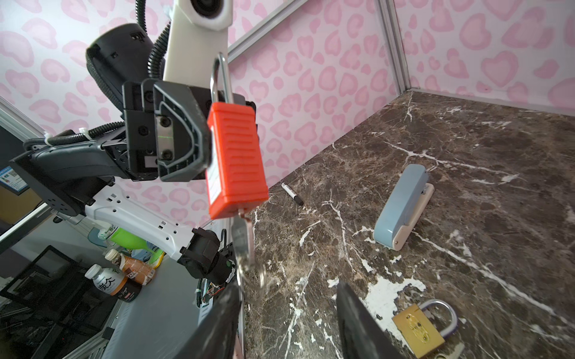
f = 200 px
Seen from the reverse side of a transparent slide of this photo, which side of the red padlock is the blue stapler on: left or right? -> Left.
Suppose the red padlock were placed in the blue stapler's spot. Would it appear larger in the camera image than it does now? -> No.
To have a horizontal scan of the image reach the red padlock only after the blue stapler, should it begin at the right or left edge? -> Right.
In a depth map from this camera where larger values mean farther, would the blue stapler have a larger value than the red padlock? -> Yes.
